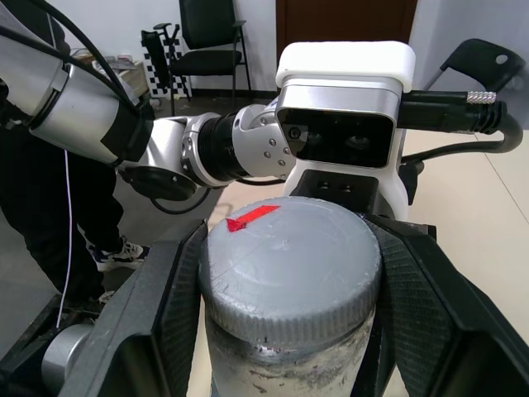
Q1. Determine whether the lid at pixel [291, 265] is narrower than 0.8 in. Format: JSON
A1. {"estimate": false}

